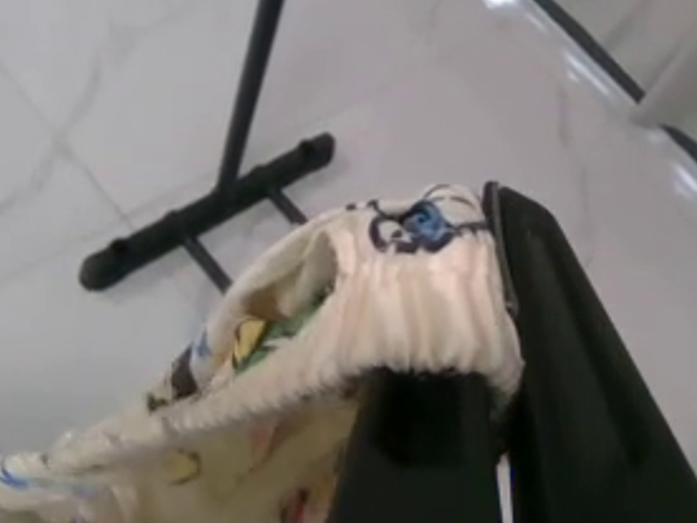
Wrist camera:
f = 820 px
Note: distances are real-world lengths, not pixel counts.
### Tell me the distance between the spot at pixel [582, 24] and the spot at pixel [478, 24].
The segment joining the spot at pixel [582, 24] and the spot at pixel [478, 24] has a length of 0.20 meters.

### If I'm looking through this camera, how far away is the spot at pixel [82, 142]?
In this image, the depth of the spot at pixel [82, 142] is roughly 1.12 meters.

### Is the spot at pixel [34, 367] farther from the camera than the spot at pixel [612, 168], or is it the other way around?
Comparing how far the spot at pixel [34, 367] and the spot at pixel [612, 168] are from the camera, the farther is the spot at pixel [612, 168].

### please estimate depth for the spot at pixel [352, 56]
The spot at pixel [352, 56] lies at roughly 1.34 meters from the camera.

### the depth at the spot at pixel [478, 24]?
From where the picture was taken, the spot at pixel [478, 24] is about 1.46 meters away.

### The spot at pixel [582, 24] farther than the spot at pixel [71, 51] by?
Along the optical axis, the spot at pixel [582, 24] is offset behind the spot at pixel [71, 51] by 0.30 meters.

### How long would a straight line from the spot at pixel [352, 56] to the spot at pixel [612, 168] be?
A straight line from the spot at pixel [352, 56] to the spot at pixel [612, 168] would be 0.49 meters long.

